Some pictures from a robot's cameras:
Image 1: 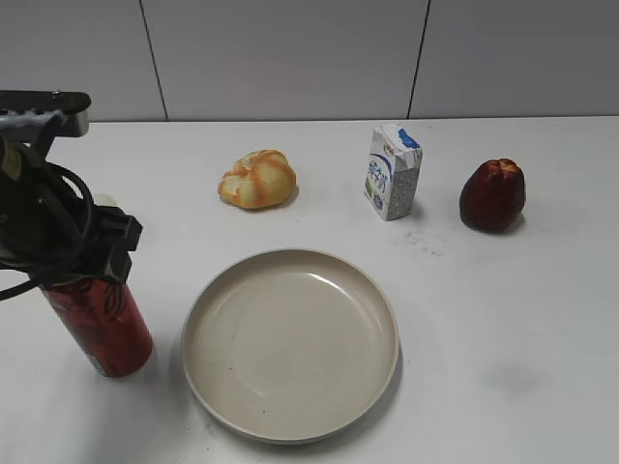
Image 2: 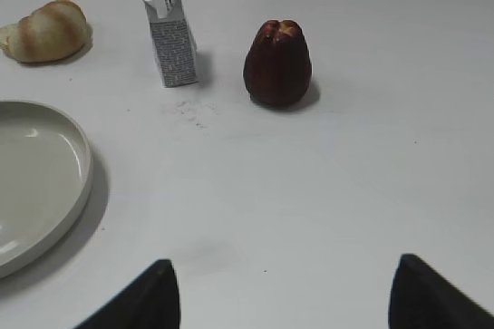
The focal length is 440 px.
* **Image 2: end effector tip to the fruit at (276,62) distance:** 38.8 cm
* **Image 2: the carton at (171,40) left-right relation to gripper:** left
